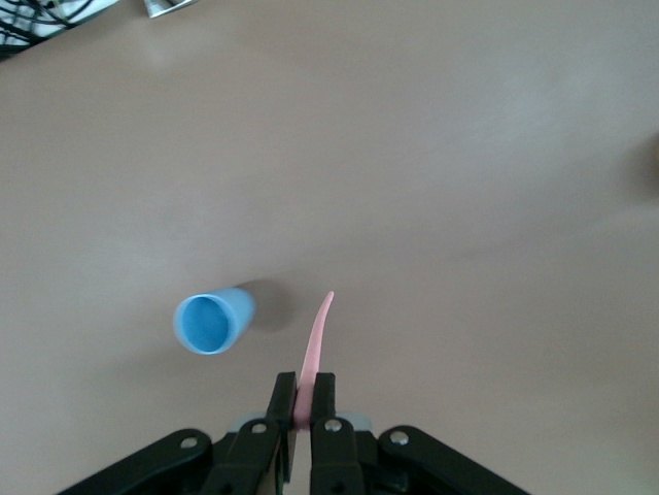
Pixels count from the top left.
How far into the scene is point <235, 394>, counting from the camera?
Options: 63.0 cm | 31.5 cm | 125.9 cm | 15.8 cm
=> 63.0 cm
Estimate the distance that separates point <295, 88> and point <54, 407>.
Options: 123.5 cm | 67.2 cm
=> 67.2 cm
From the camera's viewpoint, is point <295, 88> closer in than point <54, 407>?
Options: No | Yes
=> Yes
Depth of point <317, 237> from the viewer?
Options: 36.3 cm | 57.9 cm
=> 57.9 cm
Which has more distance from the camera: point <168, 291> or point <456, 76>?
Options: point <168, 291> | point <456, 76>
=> point <168, 291>
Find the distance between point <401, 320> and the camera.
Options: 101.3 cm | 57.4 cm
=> 57.4 cm
